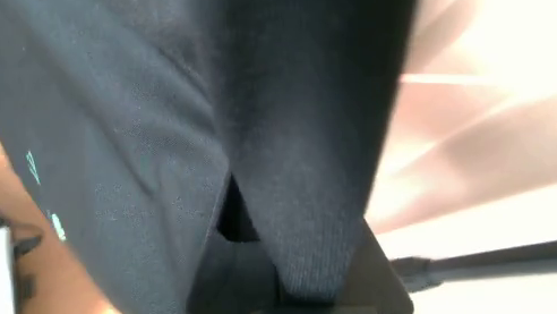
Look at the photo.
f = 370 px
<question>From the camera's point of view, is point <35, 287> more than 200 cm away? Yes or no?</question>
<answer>no</answer>
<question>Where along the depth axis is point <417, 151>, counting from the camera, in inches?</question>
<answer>25.1</answer>
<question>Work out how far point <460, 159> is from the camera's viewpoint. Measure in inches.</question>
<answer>21.4</answer>
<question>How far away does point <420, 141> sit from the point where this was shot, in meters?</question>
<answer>0.622</answer>
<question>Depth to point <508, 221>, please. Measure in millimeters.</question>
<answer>487</answer>
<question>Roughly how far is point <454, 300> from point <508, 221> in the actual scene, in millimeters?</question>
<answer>222</answer>
